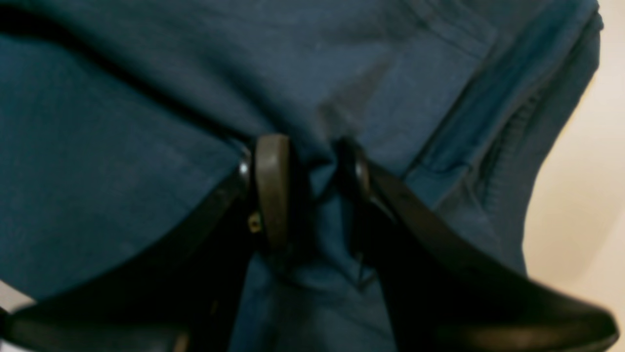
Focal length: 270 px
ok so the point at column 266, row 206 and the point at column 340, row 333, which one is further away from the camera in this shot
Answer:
The farther one is the point at column 340, row 333.
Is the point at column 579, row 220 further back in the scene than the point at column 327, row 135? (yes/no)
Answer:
Yes.
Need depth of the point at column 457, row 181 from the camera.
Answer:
About 108 mm from the camera.
